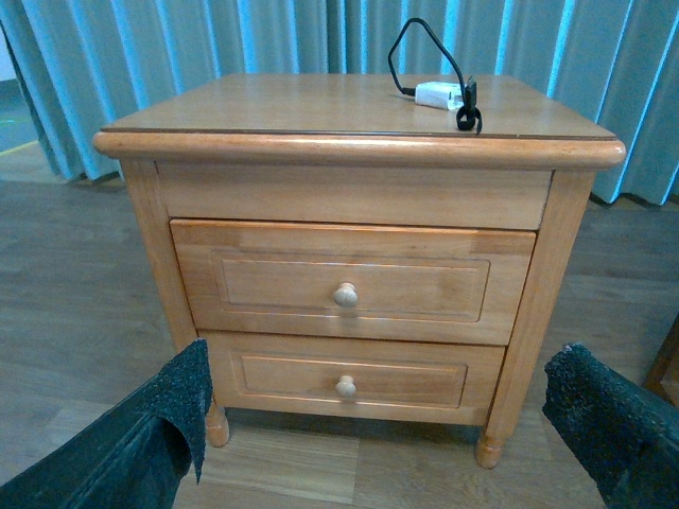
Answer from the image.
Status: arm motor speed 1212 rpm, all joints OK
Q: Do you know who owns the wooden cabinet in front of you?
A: I can't tell who owns the cabinet from the photo.
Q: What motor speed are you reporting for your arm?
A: 1212 rpm
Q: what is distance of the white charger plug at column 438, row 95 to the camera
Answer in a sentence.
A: The camera sees the white charger plug at column 438, row 95 at a depth of 45.5 cm.
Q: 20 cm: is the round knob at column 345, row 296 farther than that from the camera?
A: yes
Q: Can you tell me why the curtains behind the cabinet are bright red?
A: The curtains aren't red; they are light blue.
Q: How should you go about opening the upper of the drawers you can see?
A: Grip its knob and pull straight out.
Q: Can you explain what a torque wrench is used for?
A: A torque wrench tightens bolts or nuts to a set amount of torque.
